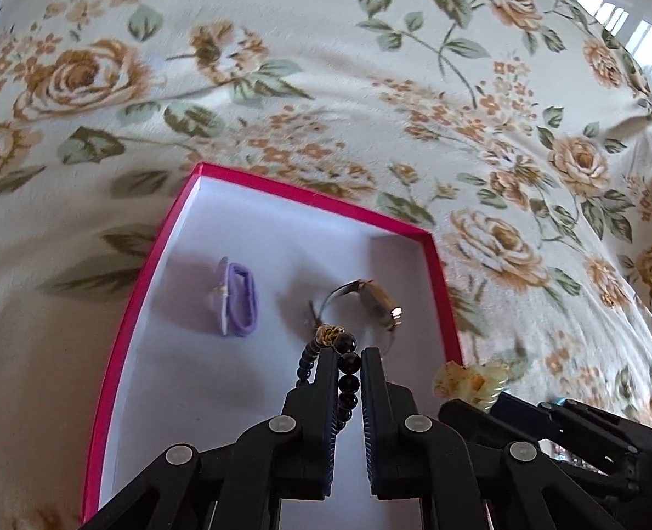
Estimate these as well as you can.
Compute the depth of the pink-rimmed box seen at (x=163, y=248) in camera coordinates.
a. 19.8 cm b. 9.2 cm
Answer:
a. 19.8 cm
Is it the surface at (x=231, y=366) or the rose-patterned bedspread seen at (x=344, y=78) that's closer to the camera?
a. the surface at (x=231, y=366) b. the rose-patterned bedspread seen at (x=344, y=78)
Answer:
a. the surface at (x=231, y=366)
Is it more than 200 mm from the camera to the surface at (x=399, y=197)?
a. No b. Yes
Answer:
b. Yes
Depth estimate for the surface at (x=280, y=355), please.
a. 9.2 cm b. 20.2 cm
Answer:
b. 20.2 cm
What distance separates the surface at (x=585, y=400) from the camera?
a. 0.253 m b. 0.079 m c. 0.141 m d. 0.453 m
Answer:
a. 0.253 m
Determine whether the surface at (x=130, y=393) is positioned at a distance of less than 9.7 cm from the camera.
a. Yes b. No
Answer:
b. No
